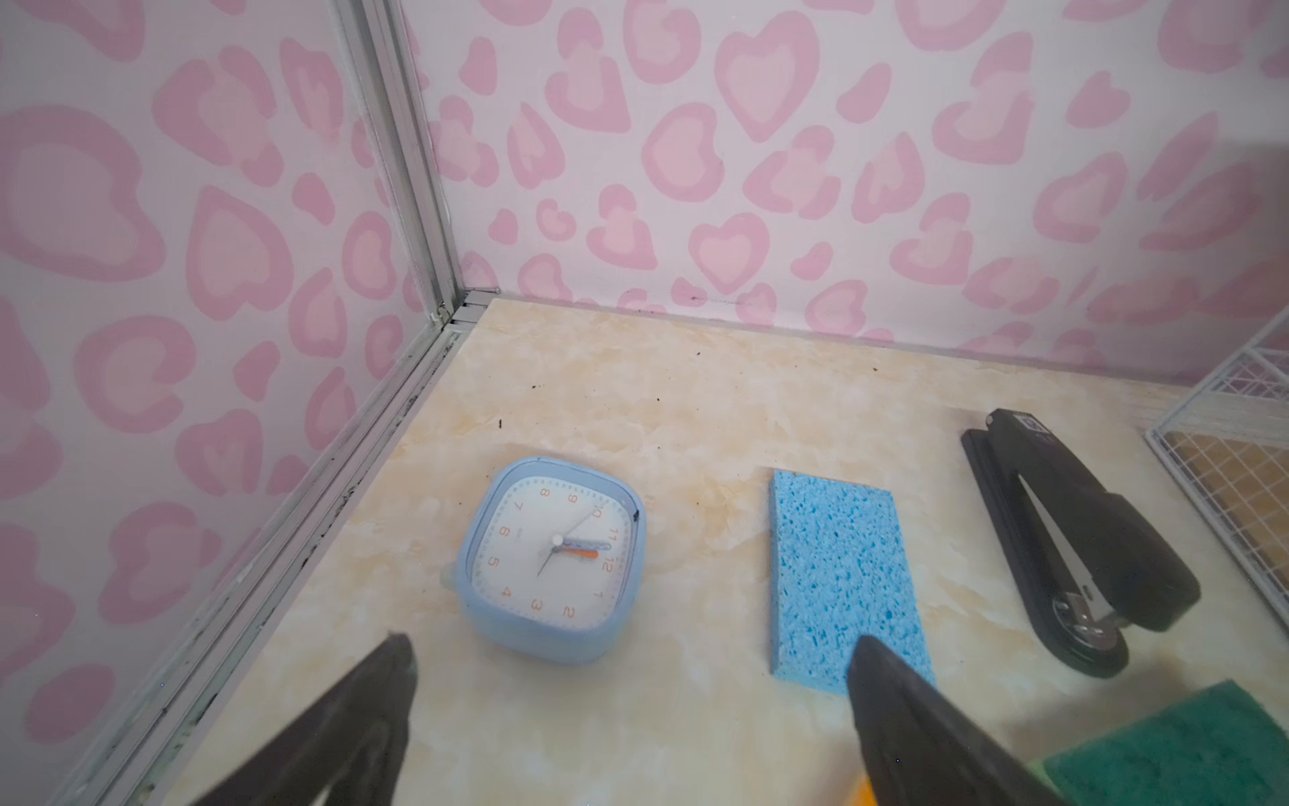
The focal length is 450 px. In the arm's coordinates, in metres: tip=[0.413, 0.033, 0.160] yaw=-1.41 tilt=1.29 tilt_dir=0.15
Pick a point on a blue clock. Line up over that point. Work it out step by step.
Blue clock: at (554, 558)
Where the gripper would land: (611, 800)
Gap right in the picture ≈ -0.031 m
Gap up in the picture ≈ 0.086 m
Picture right, in the arm's axes = (cos(yaw), sin(yaw)) = (cos(-1.41), sin(-1.41)) = (0.160, -0.987)
Picture up, in the arm's axes = (-sin(yaw), cos(yaw)) = (0.987, 0.160)
Move = gap right × picture right + gap up × picture up = -0.031 × (0.160, -0.987) + 0.086 × (0.987, 0.160) = (0.080, 0.044) m
Target = tip + move = (0.413, 0.033) + (0.080, 0.044) = (0.493, 0.077) m
Length of the move = √(0.080² + 0.044²) = 0.091 m
Lined up to begin with (within 0.02 m)? 0.091 ≥ 0.02, so no
